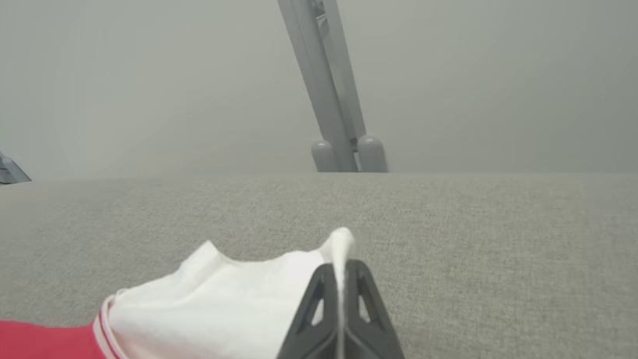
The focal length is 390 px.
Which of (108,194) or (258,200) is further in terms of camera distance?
(108,194)

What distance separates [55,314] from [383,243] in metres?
0.207

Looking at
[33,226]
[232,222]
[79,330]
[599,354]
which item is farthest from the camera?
[33,226]

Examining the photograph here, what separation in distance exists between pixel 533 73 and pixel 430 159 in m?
0.170

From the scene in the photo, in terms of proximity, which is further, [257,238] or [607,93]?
[607,93]

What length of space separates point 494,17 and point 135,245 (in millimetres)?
411

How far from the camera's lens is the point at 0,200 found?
0.464m

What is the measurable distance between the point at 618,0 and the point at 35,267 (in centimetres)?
55.4

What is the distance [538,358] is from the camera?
134mm

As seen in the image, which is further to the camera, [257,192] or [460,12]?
[460,12]

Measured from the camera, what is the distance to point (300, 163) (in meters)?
0.649

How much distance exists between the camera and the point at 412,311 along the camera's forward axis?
0.545ft

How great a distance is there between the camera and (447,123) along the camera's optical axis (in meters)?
0.517

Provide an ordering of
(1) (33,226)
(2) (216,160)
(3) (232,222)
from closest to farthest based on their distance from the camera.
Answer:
(3) (232,222), (1) (33,226), (2) (216,160)

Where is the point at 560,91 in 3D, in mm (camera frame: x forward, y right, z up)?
(436, 268, 98)

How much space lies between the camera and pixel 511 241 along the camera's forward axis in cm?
19.0

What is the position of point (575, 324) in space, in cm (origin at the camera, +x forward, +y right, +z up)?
(14.2, 10.2, -5.7)

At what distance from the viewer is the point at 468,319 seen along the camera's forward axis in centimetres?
15.5

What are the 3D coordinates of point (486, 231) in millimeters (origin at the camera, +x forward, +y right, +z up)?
(201, 89, -27)

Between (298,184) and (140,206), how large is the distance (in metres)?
0.143

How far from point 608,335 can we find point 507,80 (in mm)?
378

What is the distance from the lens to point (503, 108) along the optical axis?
1.552ft

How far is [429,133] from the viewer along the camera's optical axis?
0.537 m
